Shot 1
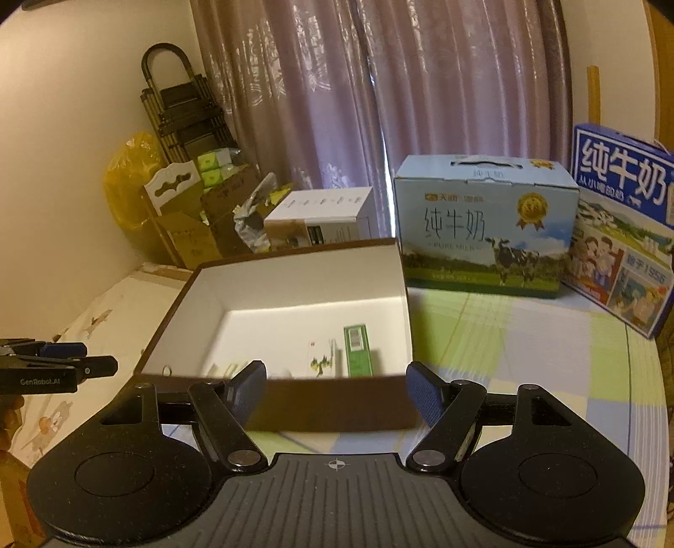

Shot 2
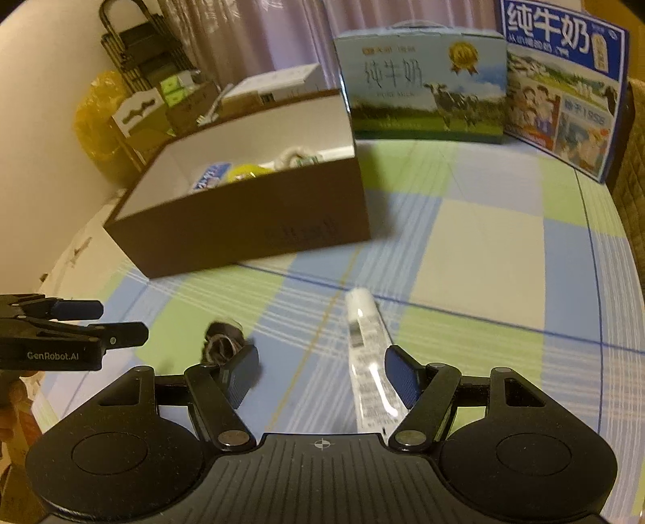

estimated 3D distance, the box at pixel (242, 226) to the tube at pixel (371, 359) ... 0.2 metres
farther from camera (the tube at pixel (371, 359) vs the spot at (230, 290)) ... the spot at (230, 290)
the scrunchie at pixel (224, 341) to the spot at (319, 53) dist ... 1.5 metres
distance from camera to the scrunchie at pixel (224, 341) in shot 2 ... 0.3 metres
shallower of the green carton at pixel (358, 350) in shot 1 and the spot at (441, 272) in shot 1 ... the green carton at pixel (358, 350) in shot 1
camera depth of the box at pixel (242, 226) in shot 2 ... 0.3 metres
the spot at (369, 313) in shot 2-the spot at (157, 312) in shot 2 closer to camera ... the spot at (369, 313) in shot 2
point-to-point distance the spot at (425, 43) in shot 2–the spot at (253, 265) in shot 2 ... 0.4 metres
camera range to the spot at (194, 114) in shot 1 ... 1.5 metres
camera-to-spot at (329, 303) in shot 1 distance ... 0.5 metres
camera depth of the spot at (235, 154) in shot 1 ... 1.3 metres
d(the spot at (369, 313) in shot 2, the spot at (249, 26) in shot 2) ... 1.7 metres
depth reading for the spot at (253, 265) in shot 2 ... 0.4 metres
